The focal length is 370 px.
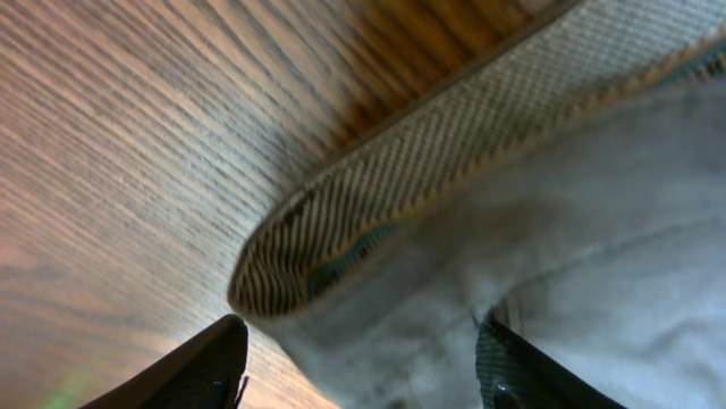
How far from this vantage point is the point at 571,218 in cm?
8.5

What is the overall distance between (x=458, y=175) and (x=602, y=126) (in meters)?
0.031

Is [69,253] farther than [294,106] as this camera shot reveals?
Yes

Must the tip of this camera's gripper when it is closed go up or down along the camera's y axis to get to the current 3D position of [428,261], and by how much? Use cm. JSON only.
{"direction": "up", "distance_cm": 2.0}

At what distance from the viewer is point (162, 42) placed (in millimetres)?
80

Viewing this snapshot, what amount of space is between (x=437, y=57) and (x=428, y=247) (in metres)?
0.043

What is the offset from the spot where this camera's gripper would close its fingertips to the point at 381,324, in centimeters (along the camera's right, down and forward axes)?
(0.5, -0.3, 0.1)

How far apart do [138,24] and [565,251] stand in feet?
0.361

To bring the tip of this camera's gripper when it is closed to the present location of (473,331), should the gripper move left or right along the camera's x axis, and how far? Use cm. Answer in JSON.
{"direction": "right", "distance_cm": 3.1}

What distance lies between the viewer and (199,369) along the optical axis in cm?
7.0

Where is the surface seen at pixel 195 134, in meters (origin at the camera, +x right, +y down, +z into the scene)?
(-0.041, -0.017, 0.090)

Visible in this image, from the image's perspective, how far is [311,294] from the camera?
0.318 feet

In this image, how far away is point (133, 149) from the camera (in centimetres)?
9.4

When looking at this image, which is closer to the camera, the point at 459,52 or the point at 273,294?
the point at 459,52

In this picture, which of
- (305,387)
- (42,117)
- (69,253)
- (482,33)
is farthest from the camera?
(305,387)

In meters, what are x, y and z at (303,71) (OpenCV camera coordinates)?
(-0.013, -0.029, 0.080)

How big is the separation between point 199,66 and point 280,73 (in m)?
0.019

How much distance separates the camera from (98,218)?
107 mm

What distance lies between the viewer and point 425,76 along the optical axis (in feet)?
0.253

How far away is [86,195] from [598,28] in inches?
5.17

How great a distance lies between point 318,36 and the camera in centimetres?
7.6

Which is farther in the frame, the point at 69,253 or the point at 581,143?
the point at 69,253

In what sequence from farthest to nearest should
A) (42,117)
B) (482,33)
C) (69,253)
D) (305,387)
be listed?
(305,387) → (69,253) → (42,117) → (482,33)

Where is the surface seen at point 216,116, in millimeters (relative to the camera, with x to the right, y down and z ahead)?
(-35, -21, 87)

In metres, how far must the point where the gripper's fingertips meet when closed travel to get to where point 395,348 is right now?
0.011

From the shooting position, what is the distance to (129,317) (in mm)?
128

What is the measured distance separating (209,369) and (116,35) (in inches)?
2.93
